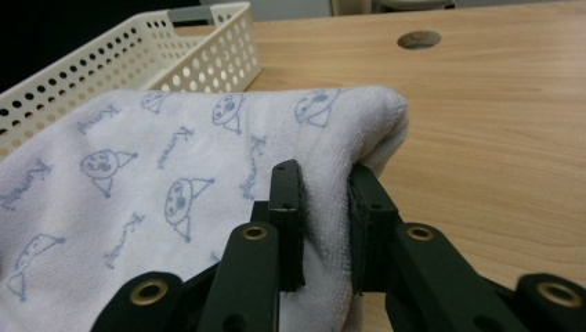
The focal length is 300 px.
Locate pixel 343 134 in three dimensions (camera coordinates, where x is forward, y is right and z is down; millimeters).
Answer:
(92, 16, -9)

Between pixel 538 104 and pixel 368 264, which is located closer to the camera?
pixel 368 264

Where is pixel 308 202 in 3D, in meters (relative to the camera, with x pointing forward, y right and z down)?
(0.090, 0.005, 0.011)

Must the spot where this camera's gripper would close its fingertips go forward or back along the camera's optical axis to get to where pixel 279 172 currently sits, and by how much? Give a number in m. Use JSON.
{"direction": "back", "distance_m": 0.021}

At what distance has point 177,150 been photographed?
0.143 meters

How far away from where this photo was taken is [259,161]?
4.36 inches

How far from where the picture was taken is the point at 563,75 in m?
0.260

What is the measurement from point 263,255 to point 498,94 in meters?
0.285

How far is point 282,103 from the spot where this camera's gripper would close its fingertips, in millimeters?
38

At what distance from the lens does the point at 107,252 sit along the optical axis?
0.118 m

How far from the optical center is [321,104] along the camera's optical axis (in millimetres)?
106

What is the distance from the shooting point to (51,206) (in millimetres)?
133

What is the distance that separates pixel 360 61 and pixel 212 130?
0.267 m

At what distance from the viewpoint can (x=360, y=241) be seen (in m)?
0.076

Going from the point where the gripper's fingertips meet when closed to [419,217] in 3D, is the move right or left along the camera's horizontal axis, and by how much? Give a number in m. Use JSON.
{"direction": "right", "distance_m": 0.075}

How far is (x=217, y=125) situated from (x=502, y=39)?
13.27 inches

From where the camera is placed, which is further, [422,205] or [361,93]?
[422,205]

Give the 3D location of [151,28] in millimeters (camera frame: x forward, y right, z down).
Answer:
(436, -206, -200)

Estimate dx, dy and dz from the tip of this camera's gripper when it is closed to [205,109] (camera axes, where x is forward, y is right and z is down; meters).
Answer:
(0.043, -0.054, -0.035)

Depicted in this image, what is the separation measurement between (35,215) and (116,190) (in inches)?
1.29

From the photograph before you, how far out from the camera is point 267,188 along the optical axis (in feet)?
0.327

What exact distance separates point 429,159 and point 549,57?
176 mm

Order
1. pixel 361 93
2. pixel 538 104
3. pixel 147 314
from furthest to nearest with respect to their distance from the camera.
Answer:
pixel 538 104
pixel 361 93
pixel 147 314

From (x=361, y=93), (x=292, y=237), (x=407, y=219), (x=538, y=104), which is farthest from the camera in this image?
(x=538, y=104)

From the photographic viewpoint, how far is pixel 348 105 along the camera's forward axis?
0.096 metres

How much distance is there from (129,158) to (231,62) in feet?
0.684

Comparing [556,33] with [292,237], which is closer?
[292,237]
